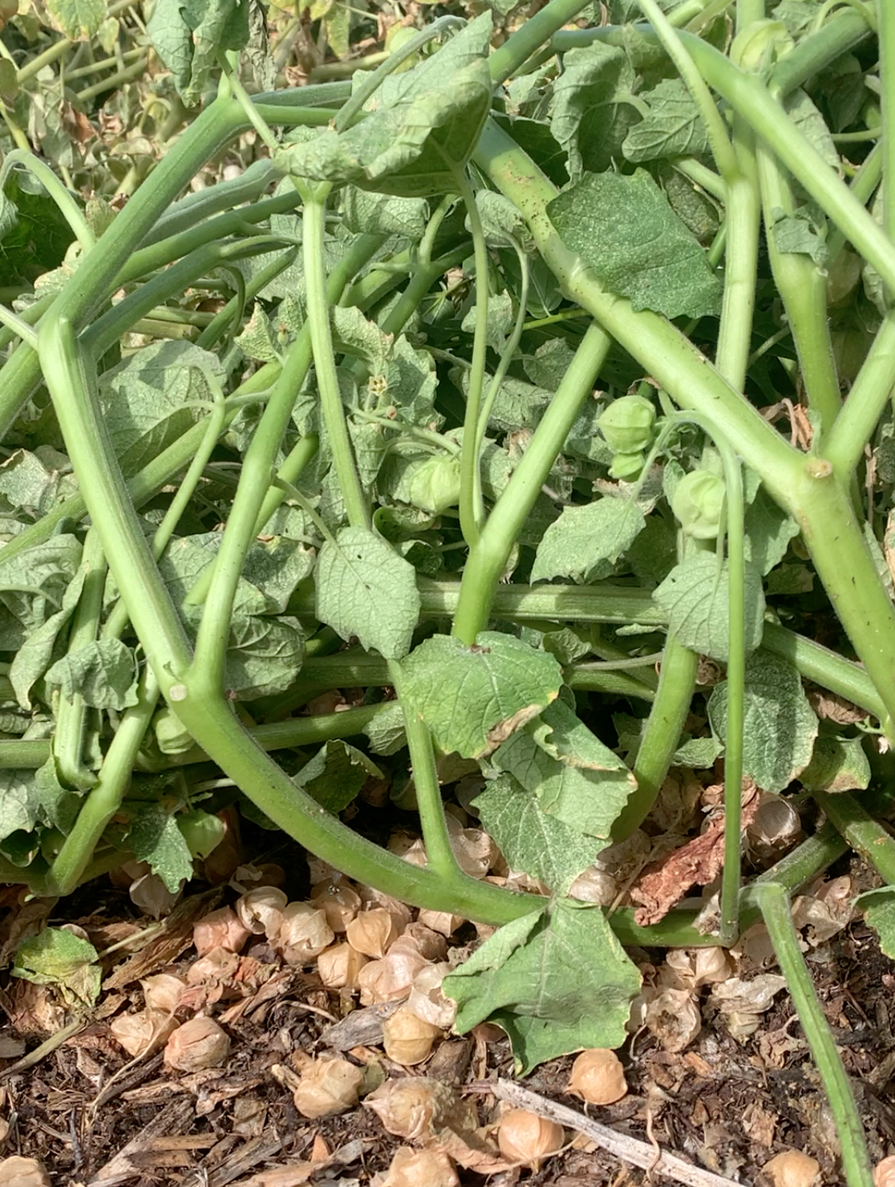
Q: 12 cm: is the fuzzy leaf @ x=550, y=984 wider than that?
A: nope
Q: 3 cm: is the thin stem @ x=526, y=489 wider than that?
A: nope
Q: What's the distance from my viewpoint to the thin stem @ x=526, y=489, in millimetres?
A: 602 mm
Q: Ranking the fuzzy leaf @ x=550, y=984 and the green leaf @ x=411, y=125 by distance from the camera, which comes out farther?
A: the fuzzy leaf
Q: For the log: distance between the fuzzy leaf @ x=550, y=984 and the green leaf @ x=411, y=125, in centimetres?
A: 31.9 cm
